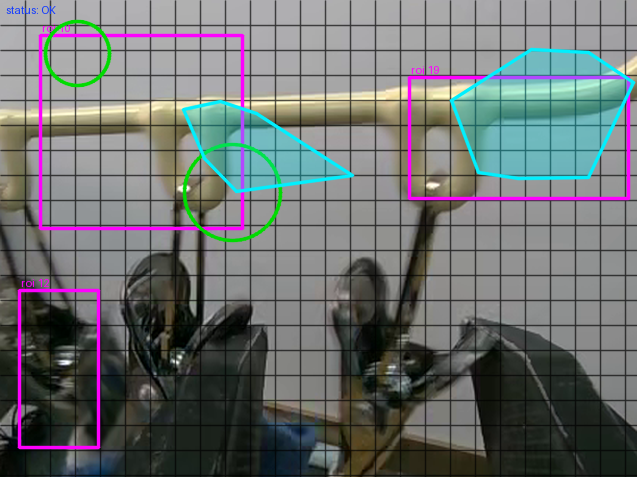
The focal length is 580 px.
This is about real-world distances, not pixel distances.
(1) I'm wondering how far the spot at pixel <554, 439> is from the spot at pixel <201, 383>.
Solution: About 0.044 metres, straight-line.
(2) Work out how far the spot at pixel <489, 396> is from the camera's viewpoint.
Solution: It's about 0.091 metres away.
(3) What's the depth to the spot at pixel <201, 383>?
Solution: Close to 0.075 metres.
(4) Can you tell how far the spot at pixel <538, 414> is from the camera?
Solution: Roughly 0.072 metres.
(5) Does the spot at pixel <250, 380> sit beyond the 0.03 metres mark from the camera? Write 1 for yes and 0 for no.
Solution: 1
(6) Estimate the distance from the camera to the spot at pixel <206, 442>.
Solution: Approximately 0.066 metres.
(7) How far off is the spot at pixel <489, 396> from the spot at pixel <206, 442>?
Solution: It's about 0.048 metres.
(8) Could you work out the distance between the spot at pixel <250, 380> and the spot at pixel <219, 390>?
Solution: Roughly 0.010 metres.
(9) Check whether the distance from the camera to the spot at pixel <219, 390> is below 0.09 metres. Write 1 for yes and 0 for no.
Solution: 1
